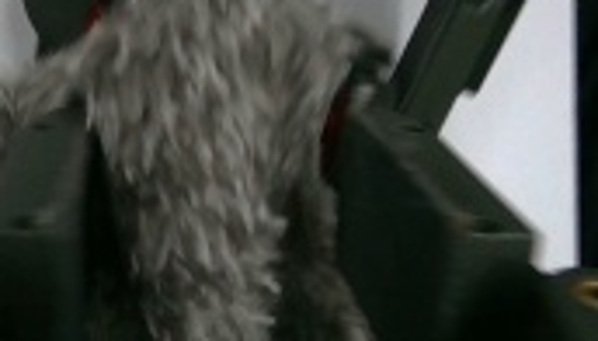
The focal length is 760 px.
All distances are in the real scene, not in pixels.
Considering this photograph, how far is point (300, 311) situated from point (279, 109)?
2.9 centimetres

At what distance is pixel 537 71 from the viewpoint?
19.9 cm

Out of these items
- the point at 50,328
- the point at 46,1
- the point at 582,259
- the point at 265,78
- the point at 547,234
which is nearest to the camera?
the point at 50,328

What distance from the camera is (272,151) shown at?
105 mm

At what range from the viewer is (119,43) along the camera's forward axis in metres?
0.10

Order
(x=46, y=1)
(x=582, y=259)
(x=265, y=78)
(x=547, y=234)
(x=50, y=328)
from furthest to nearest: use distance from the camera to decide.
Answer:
(x=582, y=259)
(x=547, y=234)
(x=46, y=1)
(x=265, y=78)
(x=50, y=328)

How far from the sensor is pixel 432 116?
0.15 m

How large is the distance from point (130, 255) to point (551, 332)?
0.158ft

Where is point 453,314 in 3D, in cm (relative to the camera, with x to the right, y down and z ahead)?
(1.4, 1.4, 7.8)

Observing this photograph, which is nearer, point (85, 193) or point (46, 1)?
point (85, 193)

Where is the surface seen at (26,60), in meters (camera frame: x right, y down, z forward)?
(-0.064, -0.025, 0.168)

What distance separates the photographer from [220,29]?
10.2cm

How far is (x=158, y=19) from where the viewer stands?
102mm

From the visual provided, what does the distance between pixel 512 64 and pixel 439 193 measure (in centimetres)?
12.4

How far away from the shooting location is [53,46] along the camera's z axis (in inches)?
5.91

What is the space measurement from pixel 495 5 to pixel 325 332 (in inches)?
2.82

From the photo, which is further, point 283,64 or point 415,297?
point 283,64

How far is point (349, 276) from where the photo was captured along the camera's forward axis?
101mm

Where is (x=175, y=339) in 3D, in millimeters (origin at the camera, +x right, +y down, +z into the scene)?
(-15, 21, 93)

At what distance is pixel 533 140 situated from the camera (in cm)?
19.5

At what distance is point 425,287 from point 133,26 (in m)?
0.05

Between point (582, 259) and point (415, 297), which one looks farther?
point (582, 259)
